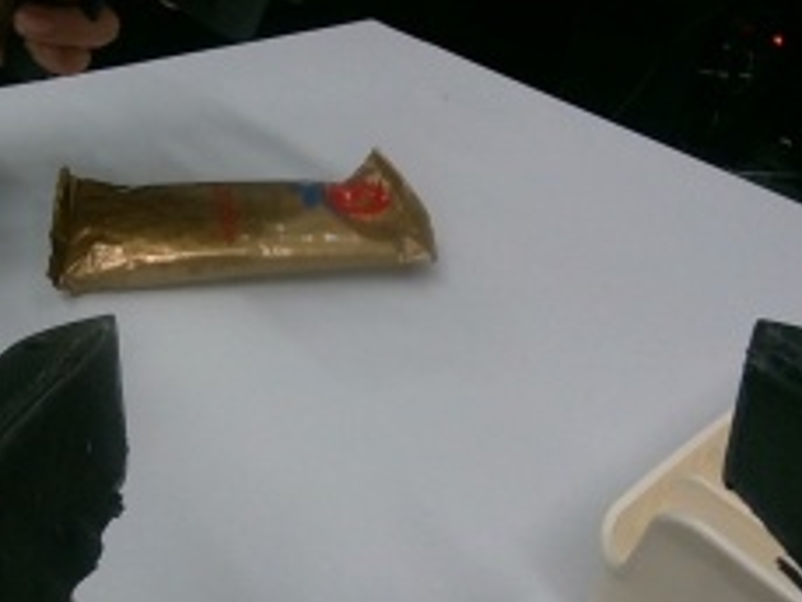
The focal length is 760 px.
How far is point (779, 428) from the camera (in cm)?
8.6
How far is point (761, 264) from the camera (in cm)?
44.1
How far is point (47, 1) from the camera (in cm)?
34.3
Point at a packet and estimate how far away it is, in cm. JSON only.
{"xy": [166, 232], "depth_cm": 38.2}
